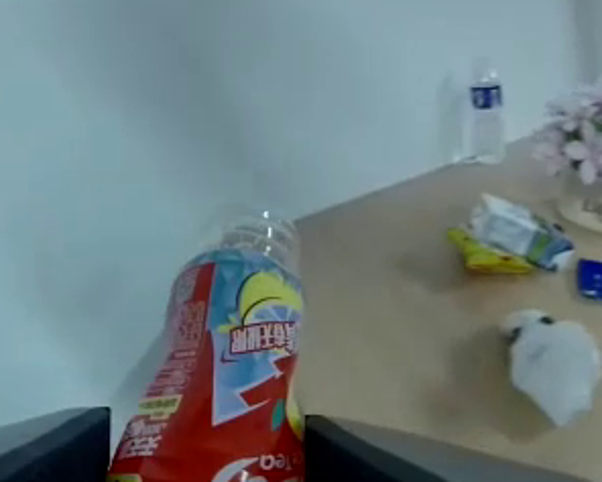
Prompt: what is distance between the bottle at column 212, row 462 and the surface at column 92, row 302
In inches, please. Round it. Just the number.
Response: 23

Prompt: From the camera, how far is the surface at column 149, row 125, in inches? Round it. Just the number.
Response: 17

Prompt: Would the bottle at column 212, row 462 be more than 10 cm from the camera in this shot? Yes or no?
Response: no

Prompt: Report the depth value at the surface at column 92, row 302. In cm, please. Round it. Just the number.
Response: 50

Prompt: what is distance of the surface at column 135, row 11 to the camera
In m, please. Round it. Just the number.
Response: 0.37

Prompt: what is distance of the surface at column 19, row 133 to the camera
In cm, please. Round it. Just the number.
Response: 35

